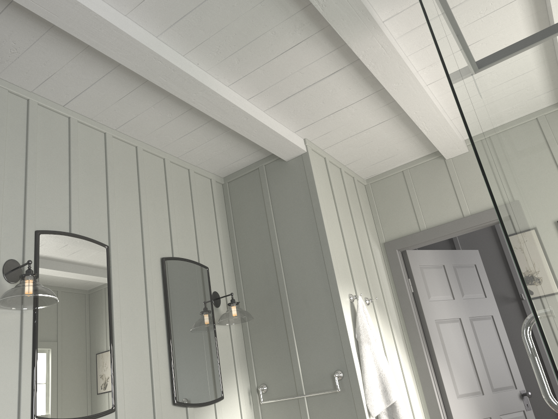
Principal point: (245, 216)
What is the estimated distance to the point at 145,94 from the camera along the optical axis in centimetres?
265

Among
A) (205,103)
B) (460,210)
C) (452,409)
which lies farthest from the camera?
(460,210)

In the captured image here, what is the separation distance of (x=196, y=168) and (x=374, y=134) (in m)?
1.30

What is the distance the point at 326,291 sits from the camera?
3.01 metres

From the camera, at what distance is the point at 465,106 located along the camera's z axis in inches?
34.8

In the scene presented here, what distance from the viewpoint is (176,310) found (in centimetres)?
283

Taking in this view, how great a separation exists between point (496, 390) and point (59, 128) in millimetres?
3569

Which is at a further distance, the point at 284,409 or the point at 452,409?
the point at 452,409

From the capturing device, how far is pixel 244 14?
2.22 m

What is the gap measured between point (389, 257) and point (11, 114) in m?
2.86

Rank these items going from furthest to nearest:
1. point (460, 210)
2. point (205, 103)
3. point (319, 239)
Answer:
point (460, 210), point (319, 239), point (205, 103)

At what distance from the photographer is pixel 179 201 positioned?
3.22 meters

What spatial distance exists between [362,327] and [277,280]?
633 mm

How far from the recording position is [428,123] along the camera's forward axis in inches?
126

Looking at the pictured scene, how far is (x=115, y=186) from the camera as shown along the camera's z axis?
2.79 m

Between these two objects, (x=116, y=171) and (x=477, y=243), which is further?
(x=477, y=243)

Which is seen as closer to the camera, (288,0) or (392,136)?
(288,0)

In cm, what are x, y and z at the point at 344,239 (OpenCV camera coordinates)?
(68, 16, 331)

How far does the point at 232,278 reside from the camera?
3.42 m

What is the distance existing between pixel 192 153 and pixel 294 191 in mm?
753

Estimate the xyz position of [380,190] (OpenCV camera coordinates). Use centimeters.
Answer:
(114, -23, 405)

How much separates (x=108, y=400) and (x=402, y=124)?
2549 mm

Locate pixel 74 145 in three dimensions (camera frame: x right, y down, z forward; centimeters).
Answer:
(-93, -39, 262)
